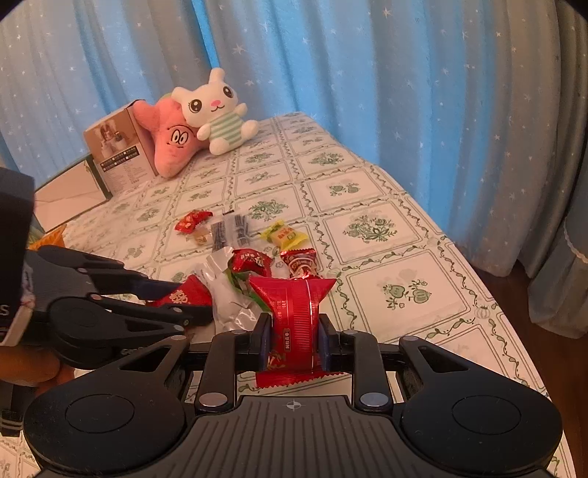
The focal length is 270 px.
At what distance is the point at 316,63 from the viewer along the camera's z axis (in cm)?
63.5

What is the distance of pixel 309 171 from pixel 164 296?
0.267 meters

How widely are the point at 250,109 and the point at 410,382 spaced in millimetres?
761

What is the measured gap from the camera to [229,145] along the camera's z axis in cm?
52.1

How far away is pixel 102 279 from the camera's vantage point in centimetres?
17.9

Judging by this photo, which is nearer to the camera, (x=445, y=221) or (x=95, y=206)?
(x=95, y=206)

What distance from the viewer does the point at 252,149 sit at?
524mm

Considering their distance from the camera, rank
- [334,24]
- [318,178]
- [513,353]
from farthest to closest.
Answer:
1. [334,24]
2. [318,178]
3. [513,353]

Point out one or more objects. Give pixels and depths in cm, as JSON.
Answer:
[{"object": "red packet", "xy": [294, 324], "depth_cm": 13.0}]

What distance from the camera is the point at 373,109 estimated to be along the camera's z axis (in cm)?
71.4

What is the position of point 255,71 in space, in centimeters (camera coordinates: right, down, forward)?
(-10.0, -48.3, 60.7)

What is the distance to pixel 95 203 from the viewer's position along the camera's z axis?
0.547 metres

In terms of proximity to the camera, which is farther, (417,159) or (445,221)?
(445,221)

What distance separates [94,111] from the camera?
2.283 ft

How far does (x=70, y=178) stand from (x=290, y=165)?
1.779ft

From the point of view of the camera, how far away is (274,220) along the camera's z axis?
32.8 cm

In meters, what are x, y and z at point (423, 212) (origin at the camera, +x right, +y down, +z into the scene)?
(0.144, -0.046, 0.279)

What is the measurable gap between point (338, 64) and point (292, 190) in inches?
20.69
